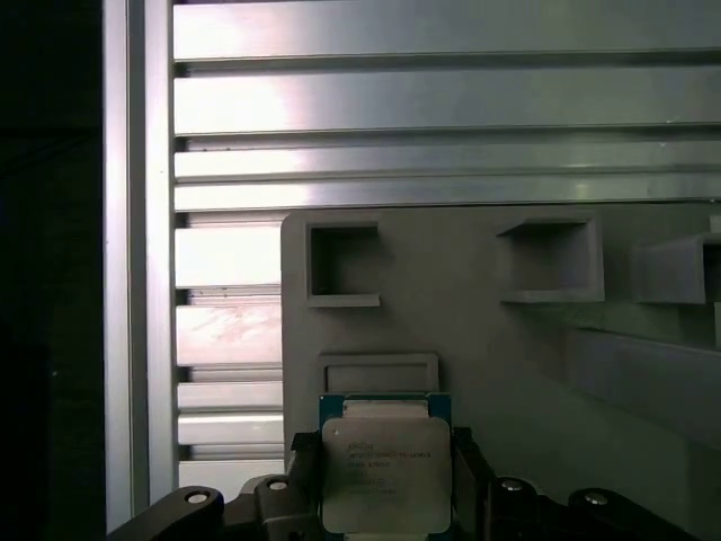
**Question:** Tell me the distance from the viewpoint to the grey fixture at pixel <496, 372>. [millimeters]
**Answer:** 222

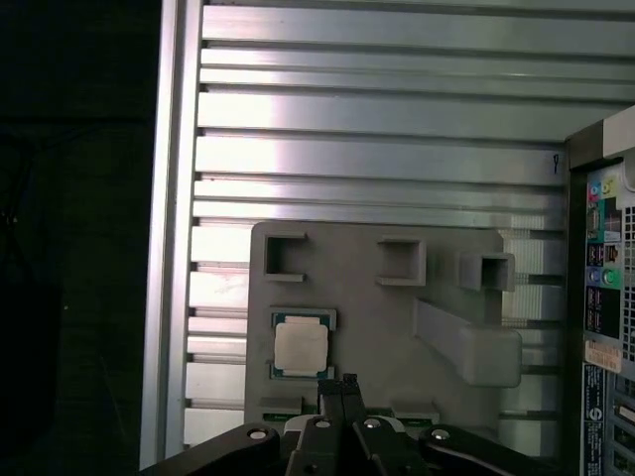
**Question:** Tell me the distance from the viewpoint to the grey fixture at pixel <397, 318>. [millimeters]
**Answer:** 338

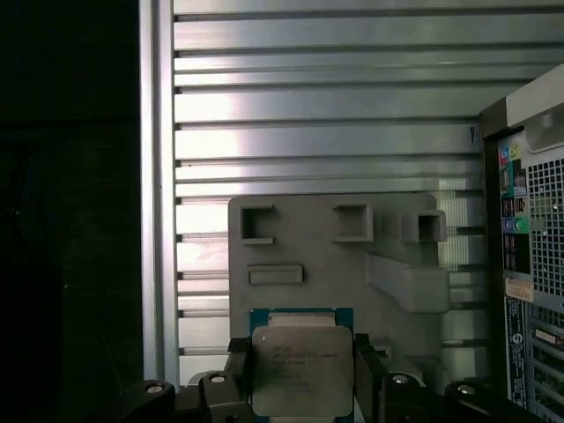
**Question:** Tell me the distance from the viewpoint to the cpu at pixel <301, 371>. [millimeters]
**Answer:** 147

